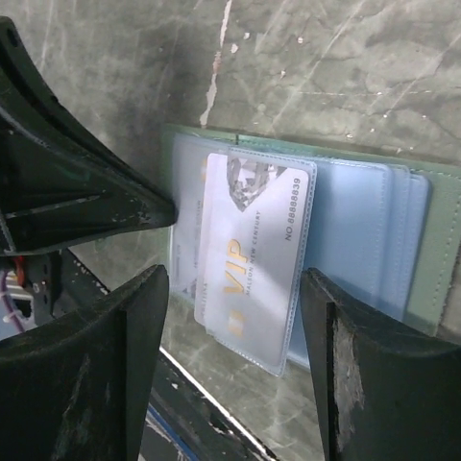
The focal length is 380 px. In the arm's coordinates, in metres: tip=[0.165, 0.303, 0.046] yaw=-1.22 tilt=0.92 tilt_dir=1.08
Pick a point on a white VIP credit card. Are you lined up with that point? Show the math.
White VIP credit card: pixel (256, 206)
Spot straight below the gripper: (262, 261)
Error right in the picture ~ -0.003 m
Error up in the picture ~ 0.023 m
Picture right, in the arm's axes = (cos(yaw), sin(yaw)) = (cos(-1.22), sin(-1.22)) = (0.344, -0.939)
Picture up, in the arm's axes = (-sin(yaw), cos(yaw)) = (0.939, 0.344)
Move = error right * picture right + error up * picture up = -0.003 * (0.344, -0.939) + 0.023 * (0.939, 0.344) = (0.021, 0.011) m
New position = tip + move = (0.165, 0.303) + (0.021, 0.011) = (0.186, 0.314) m
Length of the move = sqrt(0.021**2 + 0.011**2) = 0.024 m
Lined up (within 0.02 m)? 0.024 >= 0.02, so no
